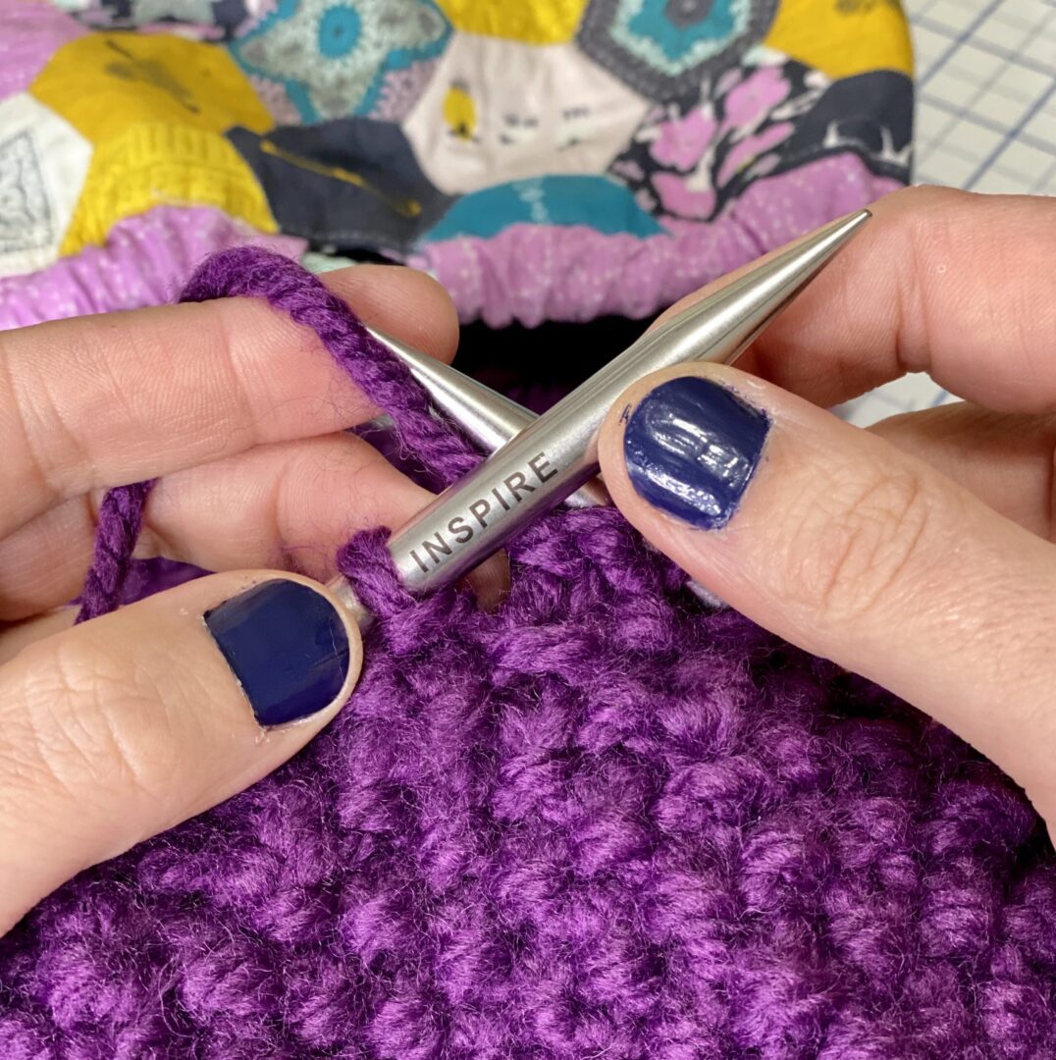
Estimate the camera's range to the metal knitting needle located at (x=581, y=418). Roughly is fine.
7 inches
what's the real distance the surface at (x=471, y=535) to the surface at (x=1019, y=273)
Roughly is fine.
3 inches
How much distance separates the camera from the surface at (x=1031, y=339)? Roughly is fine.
8 inches
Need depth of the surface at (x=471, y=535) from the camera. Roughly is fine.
7 inches
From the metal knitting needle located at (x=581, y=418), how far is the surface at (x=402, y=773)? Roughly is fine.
2 inches
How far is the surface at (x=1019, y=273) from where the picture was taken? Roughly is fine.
8 inches
